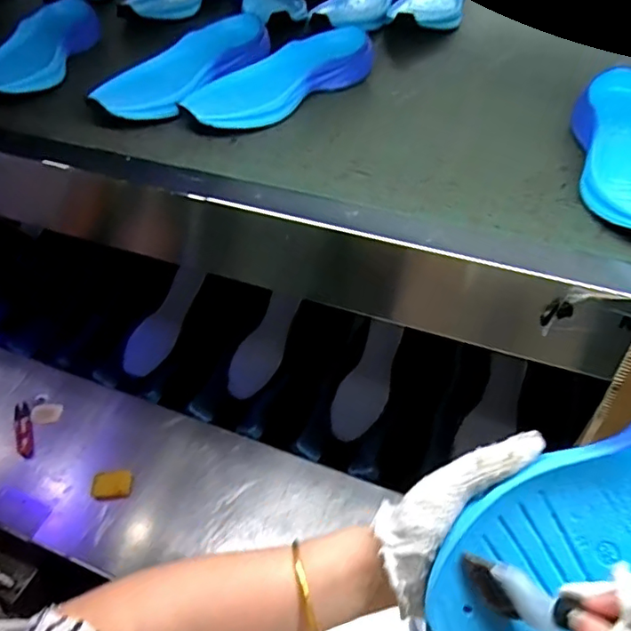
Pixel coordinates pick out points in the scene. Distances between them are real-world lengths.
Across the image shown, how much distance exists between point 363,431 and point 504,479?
529 mm

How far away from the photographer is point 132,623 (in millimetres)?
313

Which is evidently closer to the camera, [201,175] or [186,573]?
[186,573]

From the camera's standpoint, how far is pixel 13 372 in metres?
0.926

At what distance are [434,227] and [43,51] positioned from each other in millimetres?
606

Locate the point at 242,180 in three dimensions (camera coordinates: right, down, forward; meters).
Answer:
(-0.071, -0.130, 0.522)

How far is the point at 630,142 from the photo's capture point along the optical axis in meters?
0.514

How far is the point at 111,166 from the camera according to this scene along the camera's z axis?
621 millimetres

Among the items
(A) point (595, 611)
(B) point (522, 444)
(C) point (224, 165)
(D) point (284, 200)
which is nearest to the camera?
(A) point (595, 611)

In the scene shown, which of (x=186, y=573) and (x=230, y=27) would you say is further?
(x=230, y=27)

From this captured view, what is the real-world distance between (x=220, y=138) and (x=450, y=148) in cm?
24.4

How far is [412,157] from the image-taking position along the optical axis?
0.551 meters

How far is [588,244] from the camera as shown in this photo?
440mm

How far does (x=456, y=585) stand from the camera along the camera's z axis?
32.7 cm

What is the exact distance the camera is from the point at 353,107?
0.637 meters

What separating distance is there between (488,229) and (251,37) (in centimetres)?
43.3

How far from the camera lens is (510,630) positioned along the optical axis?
1.068 feet

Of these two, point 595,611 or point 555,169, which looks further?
point 555,169

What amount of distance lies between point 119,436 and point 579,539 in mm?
676

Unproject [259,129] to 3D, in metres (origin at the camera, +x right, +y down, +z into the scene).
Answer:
(-0.061, -0.205, 0.597)

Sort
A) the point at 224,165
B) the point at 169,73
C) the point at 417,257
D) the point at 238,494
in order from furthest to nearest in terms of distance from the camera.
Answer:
the point at 417,257
the point at 238,494
the point at 169,73
the point at 224,165

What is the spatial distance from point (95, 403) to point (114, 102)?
48.7 centimetres

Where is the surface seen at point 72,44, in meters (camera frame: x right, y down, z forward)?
(-0.335, -0.373, 0.748)
